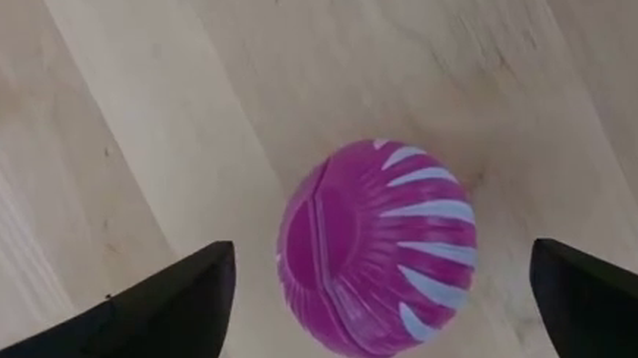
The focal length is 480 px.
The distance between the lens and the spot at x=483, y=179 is 14 cm.
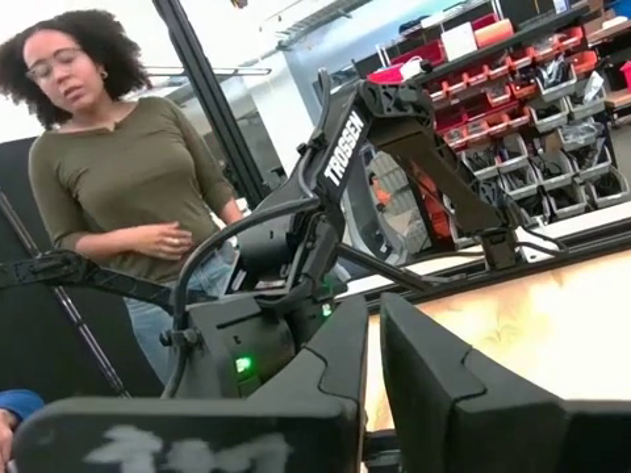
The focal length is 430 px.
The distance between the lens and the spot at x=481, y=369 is 6 cm.
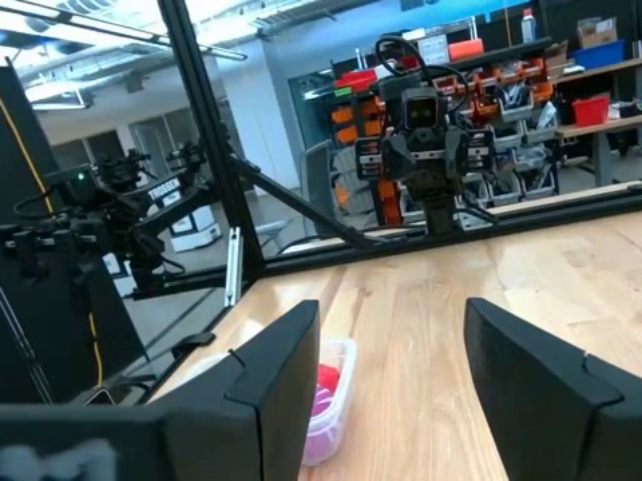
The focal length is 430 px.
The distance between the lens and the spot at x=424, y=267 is 67 cm.
